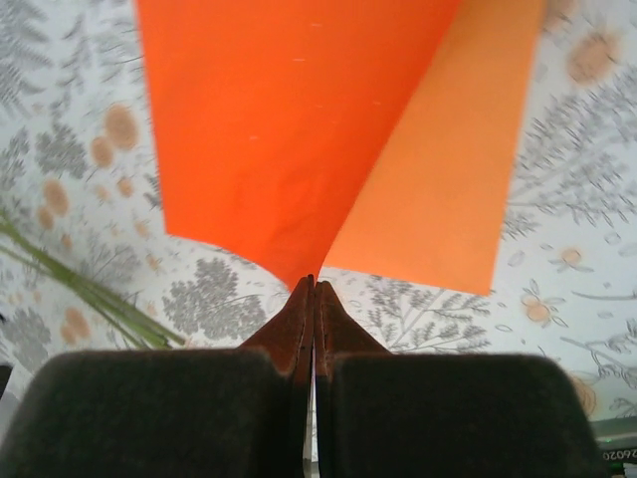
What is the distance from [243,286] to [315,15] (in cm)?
22.3

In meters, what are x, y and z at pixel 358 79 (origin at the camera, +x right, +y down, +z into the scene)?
(0.024, -0.100, 0.246)

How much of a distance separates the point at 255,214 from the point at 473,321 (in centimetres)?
18.2

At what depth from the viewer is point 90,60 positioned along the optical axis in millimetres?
337

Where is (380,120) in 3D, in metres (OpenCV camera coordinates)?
(0.038, -0.074, 0.250)

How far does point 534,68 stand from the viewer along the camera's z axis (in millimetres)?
206

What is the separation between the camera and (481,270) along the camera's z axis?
10.08 inches

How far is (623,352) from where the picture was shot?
0.24 metres

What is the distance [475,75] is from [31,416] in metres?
0.24

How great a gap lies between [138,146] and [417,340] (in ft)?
0.95

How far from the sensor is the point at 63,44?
1.128 ft

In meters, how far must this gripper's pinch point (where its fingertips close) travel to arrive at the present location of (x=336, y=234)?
0.15

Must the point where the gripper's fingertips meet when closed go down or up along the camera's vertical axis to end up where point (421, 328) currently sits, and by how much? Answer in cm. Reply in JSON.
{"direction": "down", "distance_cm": 4.8}

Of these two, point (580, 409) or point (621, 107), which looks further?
point (621, 107)

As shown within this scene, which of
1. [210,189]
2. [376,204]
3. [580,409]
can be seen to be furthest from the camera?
[210,189]

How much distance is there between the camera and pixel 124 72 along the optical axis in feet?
1.06

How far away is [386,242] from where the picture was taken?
0.28m

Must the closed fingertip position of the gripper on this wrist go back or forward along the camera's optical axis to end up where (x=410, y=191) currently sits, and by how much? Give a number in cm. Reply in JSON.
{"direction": "forward", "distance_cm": 10.9}

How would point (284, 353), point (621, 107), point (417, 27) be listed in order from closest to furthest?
point (284, 353), point (621, 107), point (417, 27)

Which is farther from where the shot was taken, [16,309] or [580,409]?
[16,309]

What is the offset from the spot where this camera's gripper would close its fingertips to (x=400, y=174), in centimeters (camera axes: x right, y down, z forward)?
(5.4, -6.0, 10.8)

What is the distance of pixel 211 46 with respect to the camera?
11.02 inches

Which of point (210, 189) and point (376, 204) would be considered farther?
point (210, 189)

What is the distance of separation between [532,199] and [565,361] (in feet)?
0.37

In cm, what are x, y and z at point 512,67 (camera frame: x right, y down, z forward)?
(10.4, -9.2, 21.1)

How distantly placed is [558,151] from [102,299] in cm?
47.5

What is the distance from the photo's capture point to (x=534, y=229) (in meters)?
0.23
